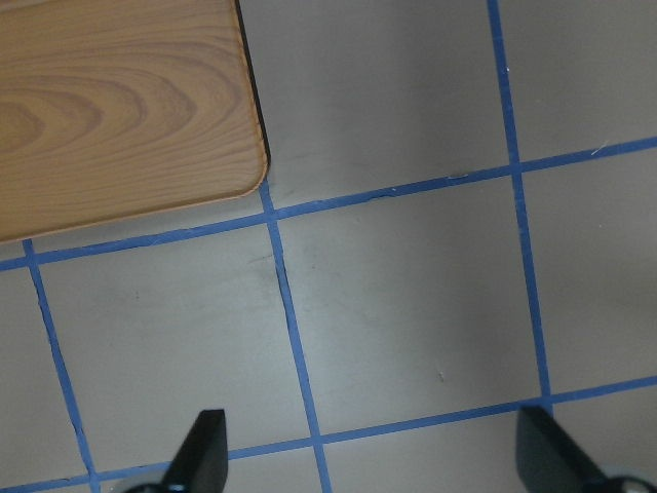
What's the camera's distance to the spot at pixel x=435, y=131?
45.3 cm

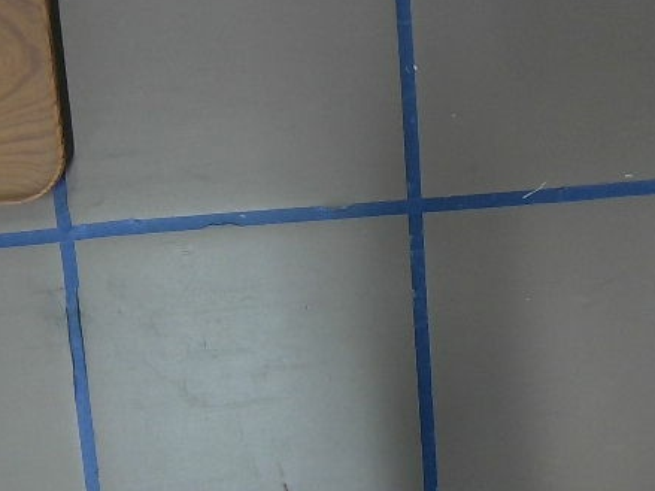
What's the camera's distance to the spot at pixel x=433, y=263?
47.7 cm

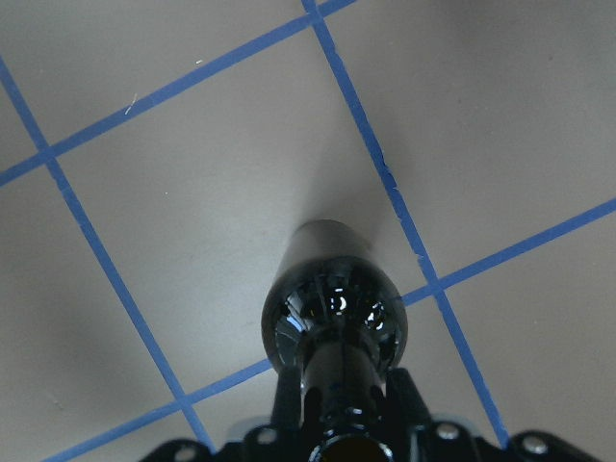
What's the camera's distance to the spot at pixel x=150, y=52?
34.7 cm

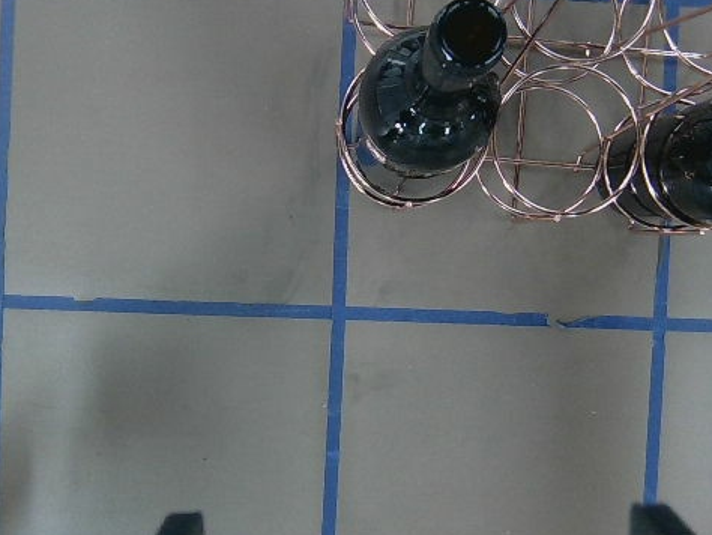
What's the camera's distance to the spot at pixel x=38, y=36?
49.4 cm

